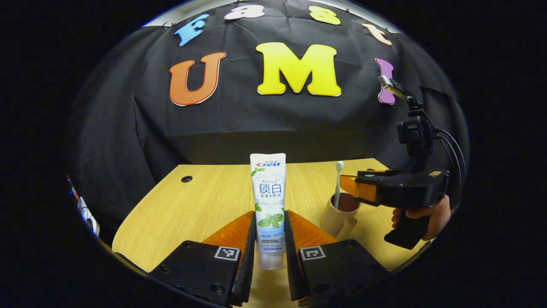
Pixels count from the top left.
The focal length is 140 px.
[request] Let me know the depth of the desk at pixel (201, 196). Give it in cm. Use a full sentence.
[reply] From the viewpoint of this photo, the desk at pixel (201, 196) is 37.4 cm away.
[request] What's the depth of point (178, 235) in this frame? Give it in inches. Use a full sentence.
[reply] Point (178, 235) appears at a camera distance of 8.5 in.
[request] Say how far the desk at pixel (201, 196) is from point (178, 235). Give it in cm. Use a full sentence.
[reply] Measured point to point, the desk at pixel (201, 196) and point (178, 235) are 17.4 cm apart.
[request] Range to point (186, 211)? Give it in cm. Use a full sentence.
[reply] Along the camera's viewing axis, point (186, 211) is 30.2 cm out.
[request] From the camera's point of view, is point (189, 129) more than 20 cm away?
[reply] Yep.
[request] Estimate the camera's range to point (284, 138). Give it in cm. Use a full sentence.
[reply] The camera sees point (284, 138) at a depth of 56.5 cm.
